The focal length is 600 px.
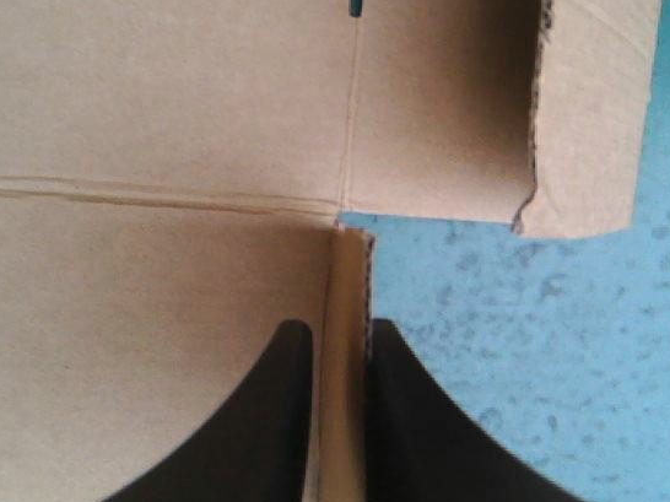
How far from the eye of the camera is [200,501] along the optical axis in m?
0.07

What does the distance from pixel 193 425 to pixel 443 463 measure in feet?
0.34

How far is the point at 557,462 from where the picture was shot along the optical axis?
21.6 cm

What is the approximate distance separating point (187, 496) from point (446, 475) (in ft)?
0.09

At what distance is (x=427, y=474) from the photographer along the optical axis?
0.07 m

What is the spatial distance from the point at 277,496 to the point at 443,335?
5.36 inches

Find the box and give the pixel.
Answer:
(120, 85)

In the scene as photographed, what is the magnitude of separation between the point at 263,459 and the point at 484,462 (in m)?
0.03

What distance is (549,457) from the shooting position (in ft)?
0.70

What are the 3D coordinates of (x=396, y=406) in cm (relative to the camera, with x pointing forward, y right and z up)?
(8.9, 0.9, -2.2)

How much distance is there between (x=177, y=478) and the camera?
0.231 feet

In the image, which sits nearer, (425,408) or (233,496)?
(233,496)

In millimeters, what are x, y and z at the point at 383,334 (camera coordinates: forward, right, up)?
(112, 9, -15)

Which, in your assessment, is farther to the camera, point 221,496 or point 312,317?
point 312,317

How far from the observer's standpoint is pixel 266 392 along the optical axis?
9.2 cm

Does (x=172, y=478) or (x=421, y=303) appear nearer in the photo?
(x=172, y=478)

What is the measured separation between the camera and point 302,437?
102 millimetres

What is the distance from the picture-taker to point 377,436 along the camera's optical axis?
0.10 m
